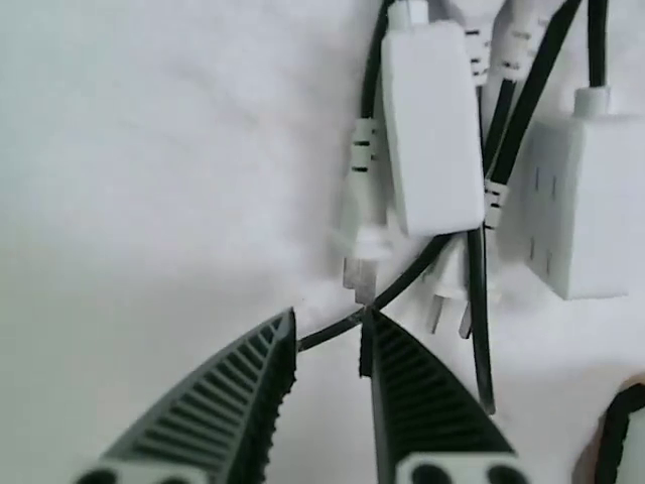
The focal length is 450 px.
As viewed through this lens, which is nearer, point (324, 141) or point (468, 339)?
point (324, 141)

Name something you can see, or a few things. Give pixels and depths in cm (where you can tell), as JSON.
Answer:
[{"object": "black cable", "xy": [475, 292]}, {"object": "white outlet block", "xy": [578, 212], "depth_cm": 11.2}]

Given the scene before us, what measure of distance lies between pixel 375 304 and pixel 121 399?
4.14 inches

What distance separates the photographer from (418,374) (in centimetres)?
10.3

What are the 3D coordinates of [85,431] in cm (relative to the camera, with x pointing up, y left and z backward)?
(-7.5, 9.4, -18.2)

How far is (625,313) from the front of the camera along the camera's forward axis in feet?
0.55

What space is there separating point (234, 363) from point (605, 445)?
0.18m

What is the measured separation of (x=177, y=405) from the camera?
9.0 centimetres

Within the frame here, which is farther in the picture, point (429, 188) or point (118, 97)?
point (118, 97)

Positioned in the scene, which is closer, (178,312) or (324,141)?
(324,141)

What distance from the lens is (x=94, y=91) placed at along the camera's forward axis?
133 mm

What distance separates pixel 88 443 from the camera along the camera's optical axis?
18.4 cm

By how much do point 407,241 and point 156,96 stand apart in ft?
0.30

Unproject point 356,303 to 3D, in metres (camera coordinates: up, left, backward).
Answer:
(-0.021, -0.012, -0.161)

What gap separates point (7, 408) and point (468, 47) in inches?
8.13

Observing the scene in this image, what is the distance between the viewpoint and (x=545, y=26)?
0.381ft

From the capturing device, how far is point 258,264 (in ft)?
0.51

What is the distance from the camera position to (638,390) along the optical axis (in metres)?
0.18
